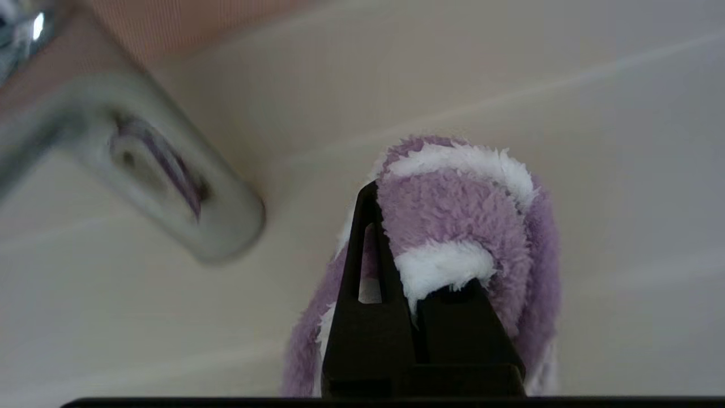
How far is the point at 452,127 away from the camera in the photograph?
231mm
